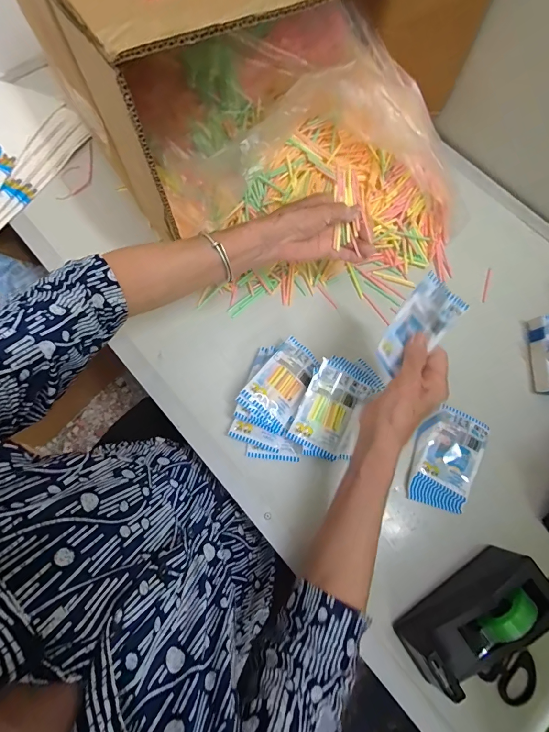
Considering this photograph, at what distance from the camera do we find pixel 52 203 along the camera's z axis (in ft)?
1.800

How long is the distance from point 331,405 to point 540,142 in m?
0.606

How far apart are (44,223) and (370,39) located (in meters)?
0.542

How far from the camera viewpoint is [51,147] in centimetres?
56.1

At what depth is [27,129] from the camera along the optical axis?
0.559m

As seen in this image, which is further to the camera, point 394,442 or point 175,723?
point 394,442

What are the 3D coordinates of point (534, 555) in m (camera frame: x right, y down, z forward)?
(0.301, 0.219, 0.420)

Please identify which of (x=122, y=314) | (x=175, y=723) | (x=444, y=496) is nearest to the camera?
(x=175, y=723)

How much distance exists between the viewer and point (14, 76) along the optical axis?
625 millimetres

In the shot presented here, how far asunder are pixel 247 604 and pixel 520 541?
0.334 metres

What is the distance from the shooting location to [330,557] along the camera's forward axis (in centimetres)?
33.0

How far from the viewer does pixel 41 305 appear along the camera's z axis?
303mm

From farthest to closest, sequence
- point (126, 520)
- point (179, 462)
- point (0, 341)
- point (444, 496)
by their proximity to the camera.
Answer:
point (179, 462), point (444, 496), point (126, 520), point (0, 341)

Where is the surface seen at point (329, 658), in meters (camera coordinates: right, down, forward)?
(0.045, 0.240, 0.299)

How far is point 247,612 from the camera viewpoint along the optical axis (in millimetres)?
444

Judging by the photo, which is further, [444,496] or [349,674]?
[444,496]

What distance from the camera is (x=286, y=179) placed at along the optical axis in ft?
1.677

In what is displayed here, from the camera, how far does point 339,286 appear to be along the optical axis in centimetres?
52.7

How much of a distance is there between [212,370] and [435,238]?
0.380 m

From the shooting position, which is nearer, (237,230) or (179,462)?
(237,230)

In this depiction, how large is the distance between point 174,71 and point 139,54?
0.248 metres

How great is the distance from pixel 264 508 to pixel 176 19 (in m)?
0.455

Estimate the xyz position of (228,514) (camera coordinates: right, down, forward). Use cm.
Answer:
(-5.7, 18.7, 45.6)
